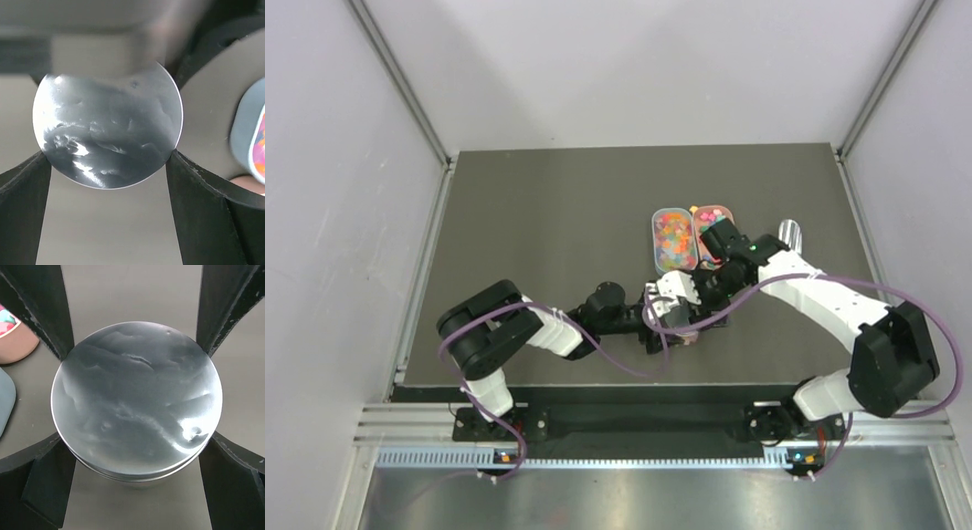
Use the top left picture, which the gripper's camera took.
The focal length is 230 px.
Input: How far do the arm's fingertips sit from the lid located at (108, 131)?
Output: 26 millimetres.
